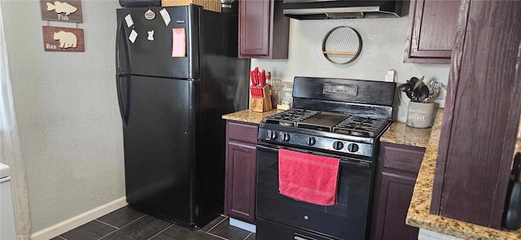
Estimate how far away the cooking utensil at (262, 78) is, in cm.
269.7
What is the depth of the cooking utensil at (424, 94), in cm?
225.8
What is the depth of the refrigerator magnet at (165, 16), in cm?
242.0
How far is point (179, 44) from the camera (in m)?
2.404
